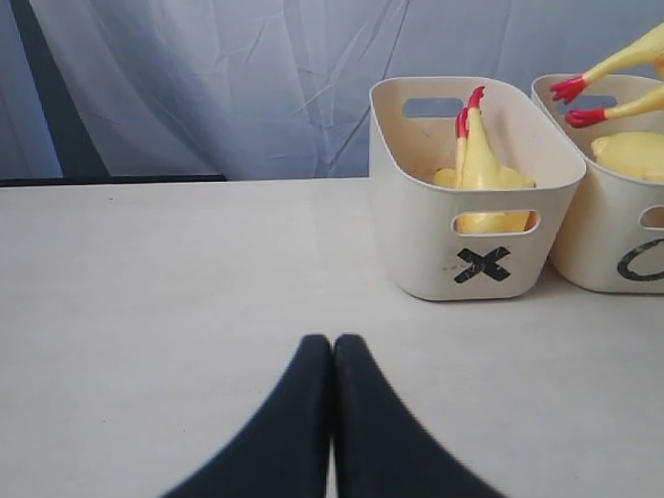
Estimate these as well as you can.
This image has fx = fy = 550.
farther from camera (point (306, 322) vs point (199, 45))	point (199, 45)
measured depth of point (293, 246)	628 millimeters
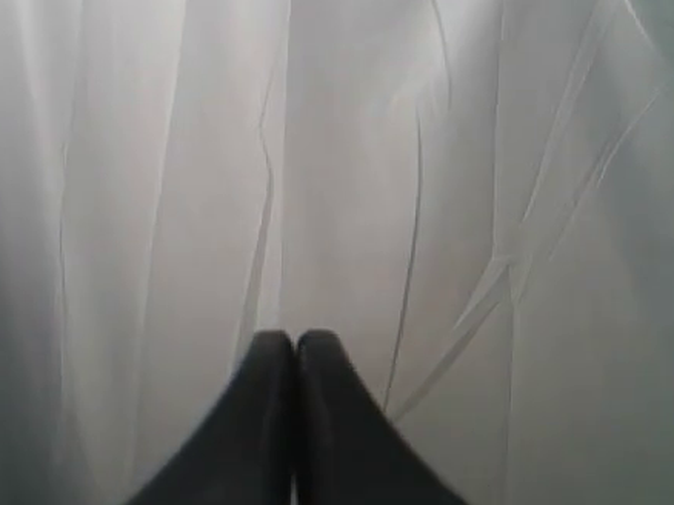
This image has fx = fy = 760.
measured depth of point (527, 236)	884 millimeters
